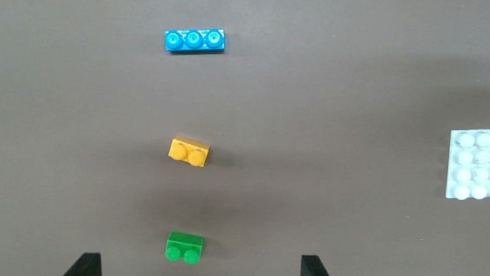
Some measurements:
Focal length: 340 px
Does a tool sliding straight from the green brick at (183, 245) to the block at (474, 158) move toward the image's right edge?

yes

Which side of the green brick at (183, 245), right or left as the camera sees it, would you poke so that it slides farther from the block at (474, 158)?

right

